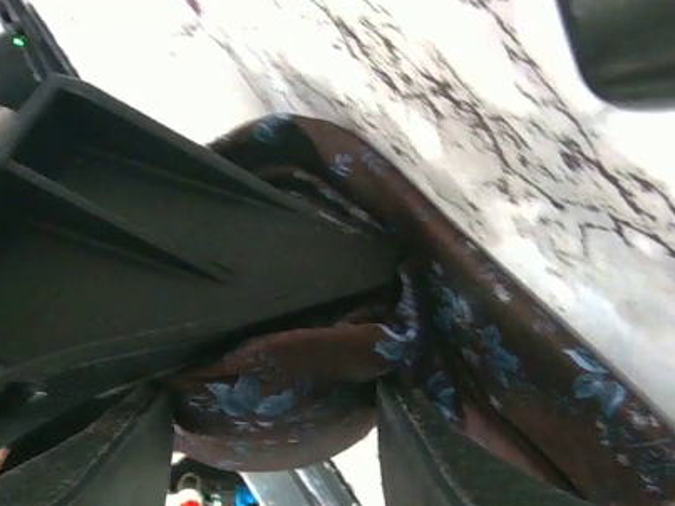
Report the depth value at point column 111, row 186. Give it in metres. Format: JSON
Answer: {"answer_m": 0.140}
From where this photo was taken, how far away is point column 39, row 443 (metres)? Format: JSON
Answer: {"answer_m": 0.125}
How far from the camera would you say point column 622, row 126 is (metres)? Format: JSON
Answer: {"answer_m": 0.084}
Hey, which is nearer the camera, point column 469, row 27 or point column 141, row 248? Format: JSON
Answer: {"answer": "point column 469, row 27"}
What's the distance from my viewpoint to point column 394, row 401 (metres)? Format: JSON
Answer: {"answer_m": 0.126}
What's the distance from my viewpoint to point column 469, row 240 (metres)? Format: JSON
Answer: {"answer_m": 0.126}
